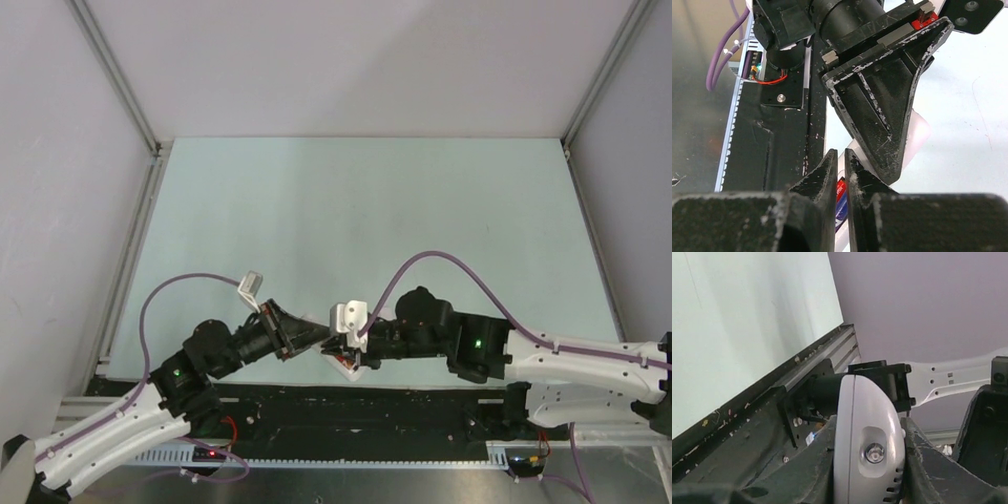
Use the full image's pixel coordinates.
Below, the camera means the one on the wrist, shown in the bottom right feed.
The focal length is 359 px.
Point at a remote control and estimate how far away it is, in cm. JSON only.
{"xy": [868, 470], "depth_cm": 9.6}
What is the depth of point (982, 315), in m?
0.744
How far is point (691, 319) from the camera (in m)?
0.329
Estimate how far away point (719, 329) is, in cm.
36.6
